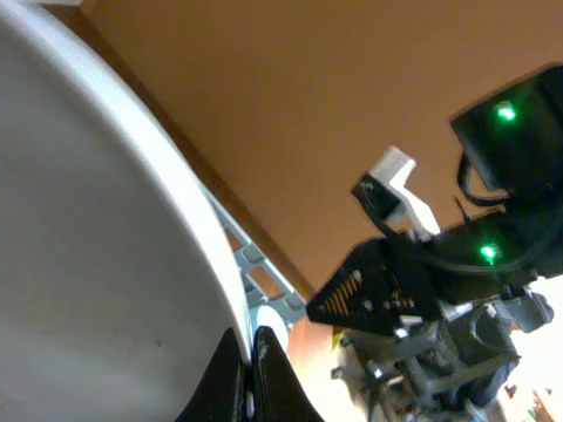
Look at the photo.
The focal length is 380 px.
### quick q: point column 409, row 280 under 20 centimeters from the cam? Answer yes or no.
No

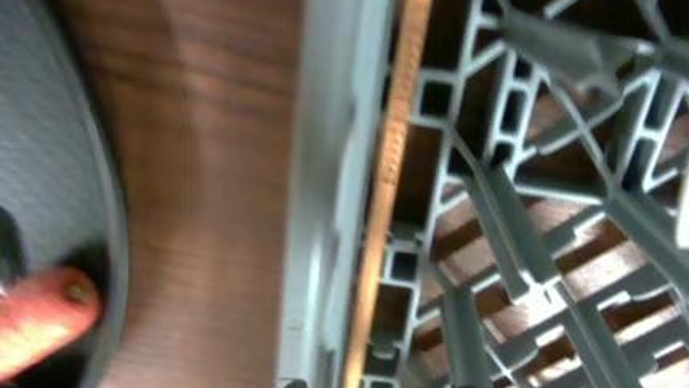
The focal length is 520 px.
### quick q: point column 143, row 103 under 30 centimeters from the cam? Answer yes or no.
Yes

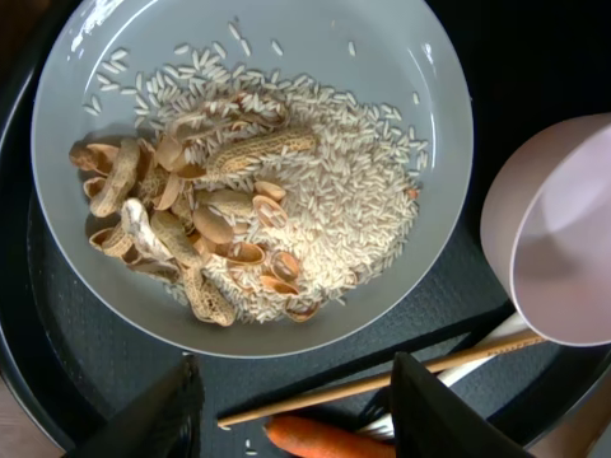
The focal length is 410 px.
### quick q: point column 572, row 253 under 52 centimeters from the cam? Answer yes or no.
Yes

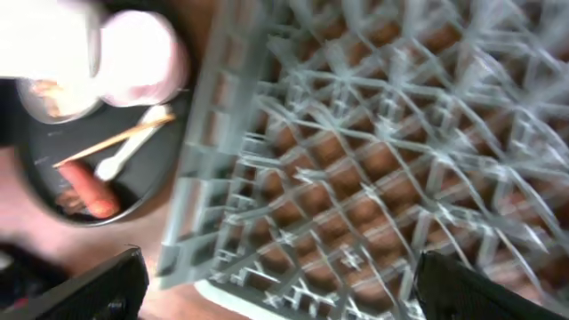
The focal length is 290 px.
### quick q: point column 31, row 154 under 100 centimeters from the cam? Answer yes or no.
Yes

